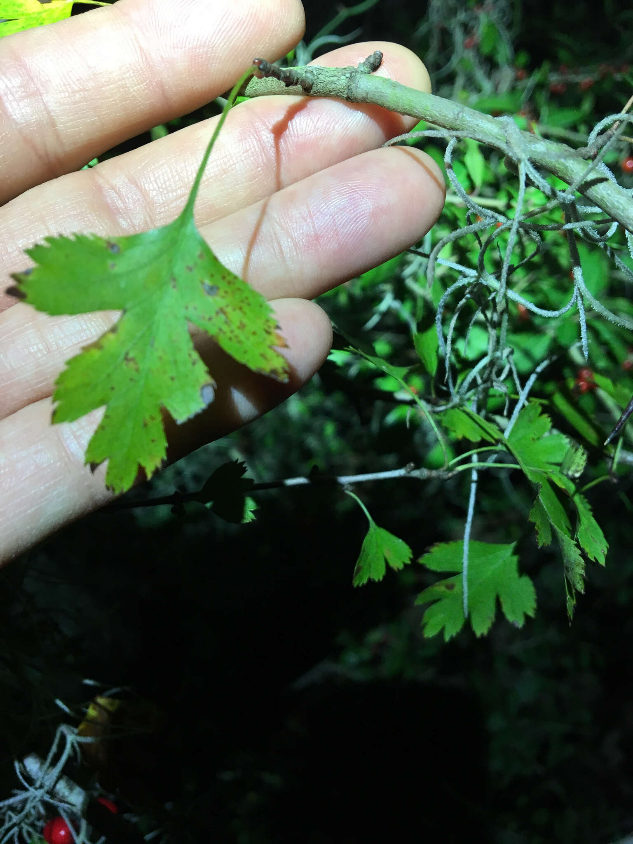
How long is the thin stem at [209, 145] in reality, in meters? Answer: Probably 0.028 m.
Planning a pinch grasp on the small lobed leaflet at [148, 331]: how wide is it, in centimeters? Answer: Something like 4.5 cm.
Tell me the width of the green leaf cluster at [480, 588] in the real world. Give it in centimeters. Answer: Around 2.5 cm across.
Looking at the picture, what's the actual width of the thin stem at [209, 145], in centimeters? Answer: About 0.1 cm, judging by the image.
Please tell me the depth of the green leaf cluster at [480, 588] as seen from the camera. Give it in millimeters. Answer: The depth is 153 mm.
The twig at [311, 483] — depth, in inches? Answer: Depth: 5.8 in.
